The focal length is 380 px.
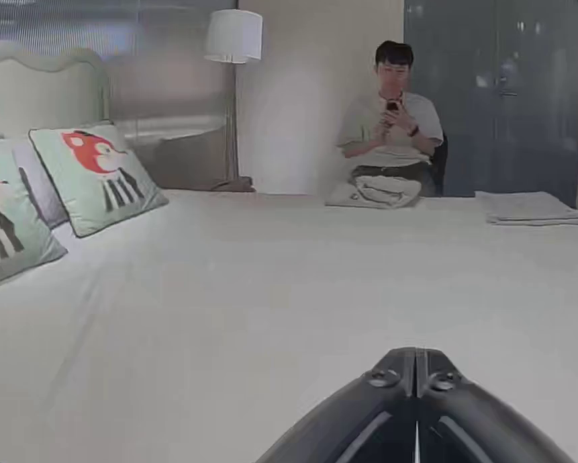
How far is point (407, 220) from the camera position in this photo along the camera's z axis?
1.053 meters

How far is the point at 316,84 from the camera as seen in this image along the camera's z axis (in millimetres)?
2835

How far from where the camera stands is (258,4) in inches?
110.63

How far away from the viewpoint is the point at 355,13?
2.578m

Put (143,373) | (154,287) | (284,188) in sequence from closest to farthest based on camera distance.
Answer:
(143,373), (154,287), (284,188)

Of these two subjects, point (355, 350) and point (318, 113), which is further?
point (318, 113)

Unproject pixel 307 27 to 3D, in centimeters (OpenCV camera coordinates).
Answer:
(6.2, -156.9, 273.2)

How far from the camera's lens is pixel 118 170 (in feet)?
4.213

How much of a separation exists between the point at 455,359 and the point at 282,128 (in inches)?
108.90

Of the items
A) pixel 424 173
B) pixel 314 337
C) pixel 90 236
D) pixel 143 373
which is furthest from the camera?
pixel 424 173

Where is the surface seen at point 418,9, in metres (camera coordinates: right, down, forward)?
(0.875, -1.667, 2.416)

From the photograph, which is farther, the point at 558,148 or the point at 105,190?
the point at 558,148

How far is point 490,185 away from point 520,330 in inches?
99.08

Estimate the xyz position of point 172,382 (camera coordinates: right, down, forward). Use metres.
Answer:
(-0.165, 0.196, 0.485)

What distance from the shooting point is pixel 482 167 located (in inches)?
102.88

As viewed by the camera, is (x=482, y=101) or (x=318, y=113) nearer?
(x=482, y=101)

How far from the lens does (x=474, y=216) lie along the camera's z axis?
102.4cm

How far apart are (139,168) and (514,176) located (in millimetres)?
2573

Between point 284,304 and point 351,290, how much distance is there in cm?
12.3

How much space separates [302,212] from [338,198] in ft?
0.439

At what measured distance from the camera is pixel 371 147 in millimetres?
1786

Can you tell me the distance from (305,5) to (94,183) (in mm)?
2307

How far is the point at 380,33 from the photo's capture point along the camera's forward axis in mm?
2560
